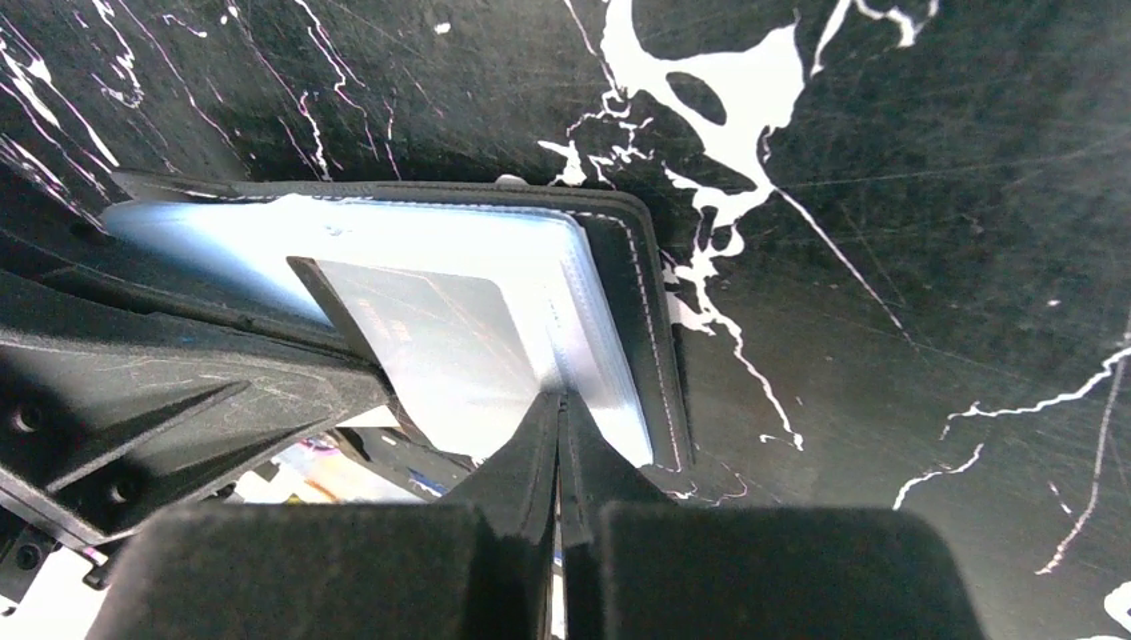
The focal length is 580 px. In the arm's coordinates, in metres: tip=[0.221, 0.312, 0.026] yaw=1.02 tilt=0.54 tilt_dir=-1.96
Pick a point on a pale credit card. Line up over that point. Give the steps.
Pale credit card: pixel (447, 334)
Going straight down, the gripper lands at: (582, 364)
Offset right in the picture ≈ -0.027 m
Offset up in the picture ≈ 0.017 m
Picture right, in the arm's axes = (cos(yaw), sin(yaw)) = (cos(1.02), sin(1.02)) = (0.523, 0.852)
Picture up, in the arm's axes = (-sin(yaw), cos(yaw)) = (-0.852, 0.523)
Move = offset right * picture right + offset up * picture up = -0.027 * (0.523, 0.852) + 0.017 * (-0.852, 0.523) = (-0.029, -0.014) m
Goal = tip + move = (0.221, 0.312) + (-0.029, -0.014) = (0.192, 0.298) m
Length of the move = sqrt((-0.029)^2 + (-0.014)^2) = 0.032 m
Lined up to begin with (within 0.02 m)? 0.032 >= 0.02, so no
